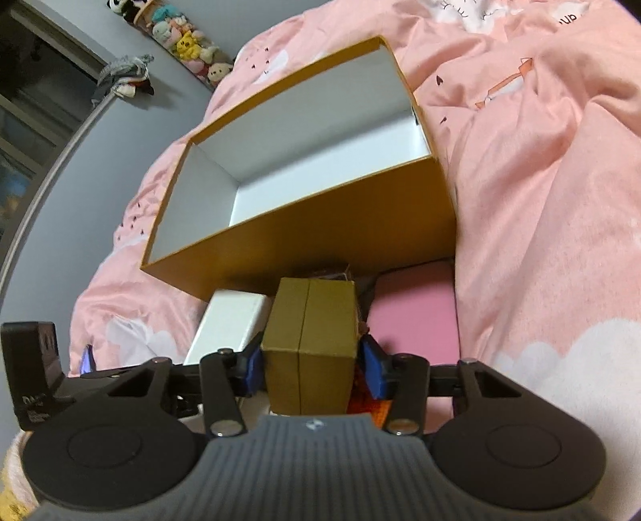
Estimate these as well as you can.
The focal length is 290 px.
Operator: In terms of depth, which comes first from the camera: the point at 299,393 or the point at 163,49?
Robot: point at 299,393
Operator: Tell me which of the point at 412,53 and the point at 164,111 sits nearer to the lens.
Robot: point at 412,53
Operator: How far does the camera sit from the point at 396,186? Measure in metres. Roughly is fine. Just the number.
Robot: 0.17
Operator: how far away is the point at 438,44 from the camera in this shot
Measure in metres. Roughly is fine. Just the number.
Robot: 0.31
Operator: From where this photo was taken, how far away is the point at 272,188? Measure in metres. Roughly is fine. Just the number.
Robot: 0.41
